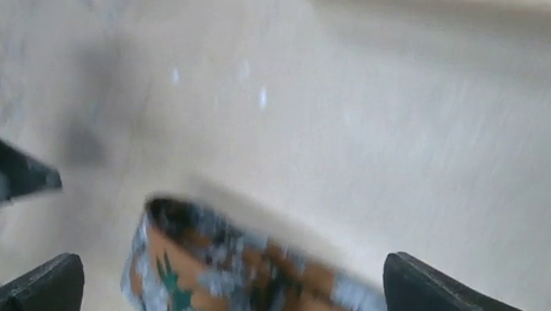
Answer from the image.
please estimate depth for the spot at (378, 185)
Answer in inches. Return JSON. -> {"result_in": 9.6}
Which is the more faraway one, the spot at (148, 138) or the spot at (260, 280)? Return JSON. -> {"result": "spot at (148, 138)"}
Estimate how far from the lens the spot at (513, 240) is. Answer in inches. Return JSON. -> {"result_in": 8.2}
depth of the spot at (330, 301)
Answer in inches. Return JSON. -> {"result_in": 9.6}
